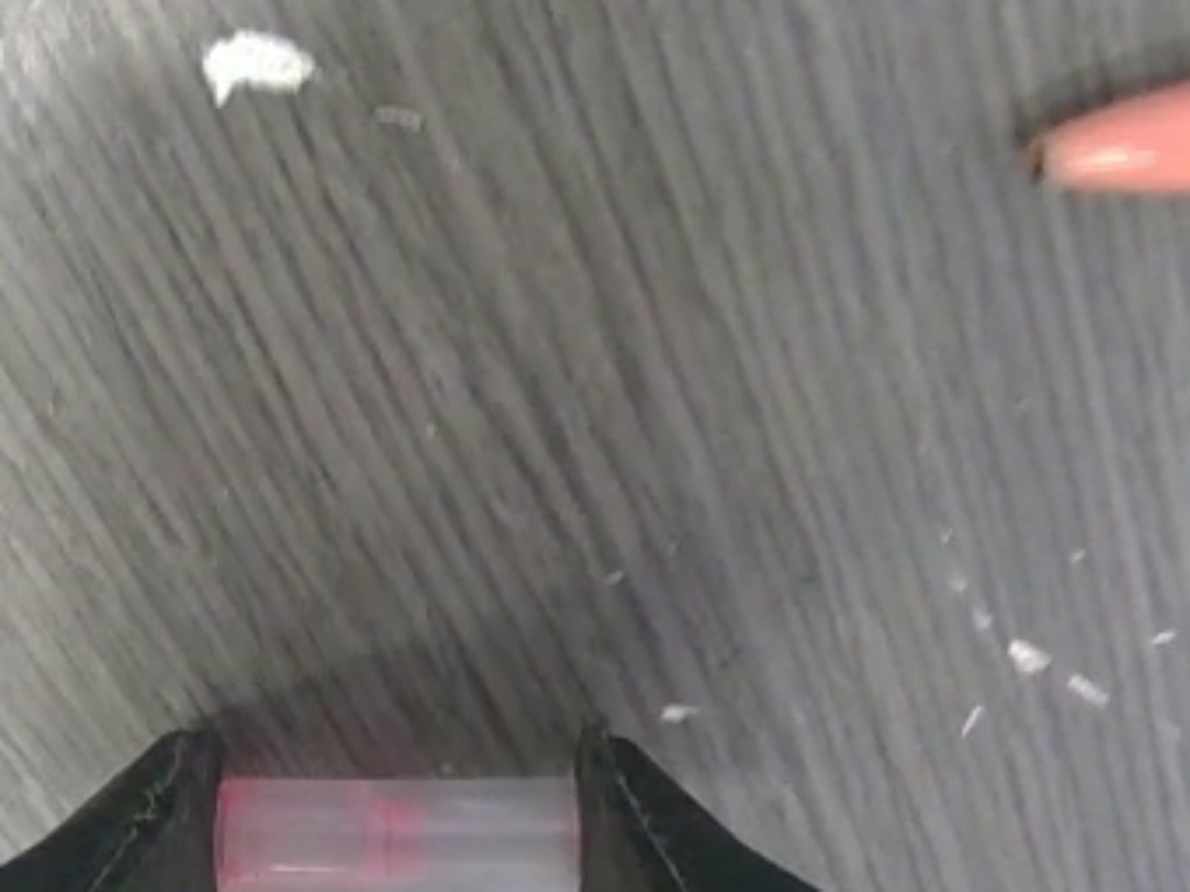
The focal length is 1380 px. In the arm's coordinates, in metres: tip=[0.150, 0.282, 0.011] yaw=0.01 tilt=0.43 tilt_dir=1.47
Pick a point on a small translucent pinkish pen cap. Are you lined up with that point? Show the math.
Small translucent pinkish pen cap: pixel (453, 841)
Going straight down, the gripper lands at: (387, 742)
Error right in the picture ~ 0.007 m
Error up in the picture ~ -0.008 m
Picture right, in the arm's axes = (cos(yaw), sin(yaw)) = (cos(0.01), sin(0.01)) = (1.000, 0.010)
Picture up, in the arm's axes = (-sin(yaw), cos(yaw)) = (-0.010, 1.000)
Move = error right * picture right + error up * picture up = 0.007 * (1.000, 0.010) + (-0.008) * (-0.010, 1.000) = (0.007, -0.008) m
New position = tip + move = (0.150, 0.282) + (0.007, -0.008) = (0.157, 0.274) m
Distance to move = sqrt(0.007**2 + (-0.008)**2) = 0.011 m
Lined up (within 0.02 m)? 0.011 < 0.02, so yes
